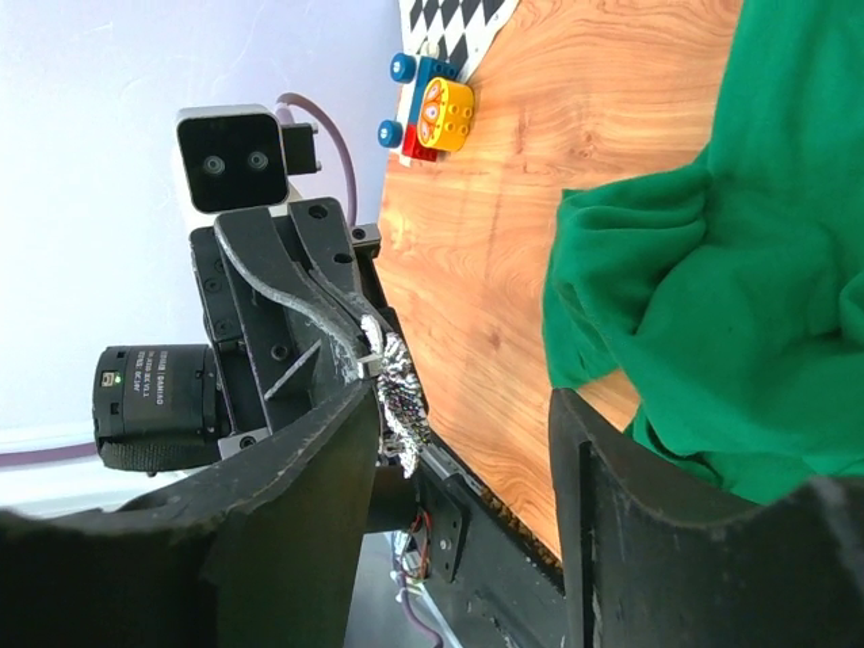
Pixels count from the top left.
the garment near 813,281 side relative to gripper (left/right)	right
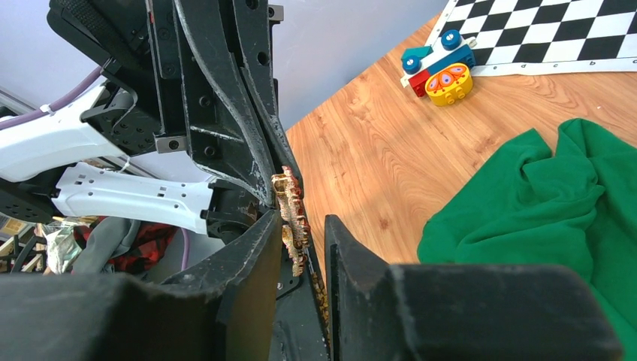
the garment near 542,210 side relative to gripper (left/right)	right
